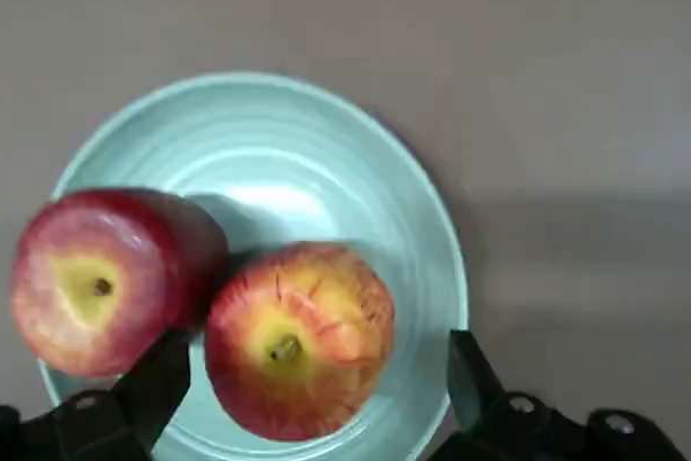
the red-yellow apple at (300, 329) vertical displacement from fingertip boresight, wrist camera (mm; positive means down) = -5
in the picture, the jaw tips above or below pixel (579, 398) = above
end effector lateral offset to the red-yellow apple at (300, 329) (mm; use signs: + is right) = -6
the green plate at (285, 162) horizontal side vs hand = left
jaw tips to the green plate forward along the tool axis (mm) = 62
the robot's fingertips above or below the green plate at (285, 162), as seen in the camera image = below
